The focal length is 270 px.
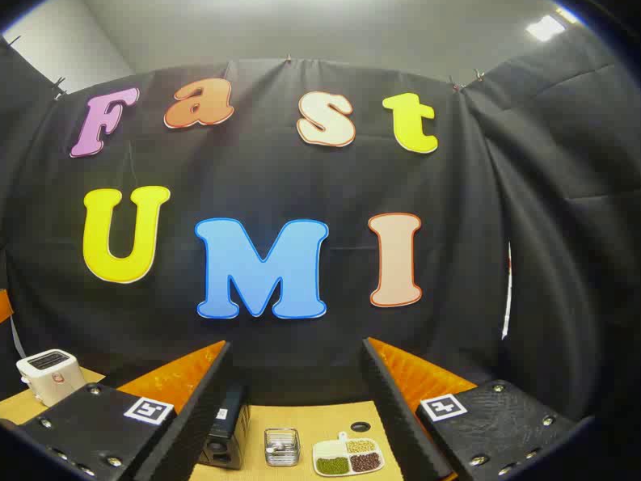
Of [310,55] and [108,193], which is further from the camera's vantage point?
[310,55]

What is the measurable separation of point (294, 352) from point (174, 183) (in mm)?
621

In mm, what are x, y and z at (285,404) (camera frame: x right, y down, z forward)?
(-87, 558, 622)

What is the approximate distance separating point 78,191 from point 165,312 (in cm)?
53.2

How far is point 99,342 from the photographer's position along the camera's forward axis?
0.51m

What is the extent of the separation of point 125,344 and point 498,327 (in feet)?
3.81

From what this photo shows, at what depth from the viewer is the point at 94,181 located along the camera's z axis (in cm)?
54.6

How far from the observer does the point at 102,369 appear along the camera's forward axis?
494mm

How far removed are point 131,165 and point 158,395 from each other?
0.78 m

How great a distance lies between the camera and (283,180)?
671 mm

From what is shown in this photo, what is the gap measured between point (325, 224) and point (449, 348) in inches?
23.50

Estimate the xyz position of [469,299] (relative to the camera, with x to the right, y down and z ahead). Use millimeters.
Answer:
(468, 207, 691)

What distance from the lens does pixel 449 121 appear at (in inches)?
30.48

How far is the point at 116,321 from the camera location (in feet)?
1.78

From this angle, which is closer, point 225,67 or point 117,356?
point 117,356

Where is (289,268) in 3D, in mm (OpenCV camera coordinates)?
(-78, 83, 655)

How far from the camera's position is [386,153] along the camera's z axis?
0.73 metres

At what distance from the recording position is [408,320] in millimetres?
699

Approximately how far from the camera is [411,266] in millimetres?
710

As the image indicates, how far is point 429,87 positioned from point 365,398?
4.203ft
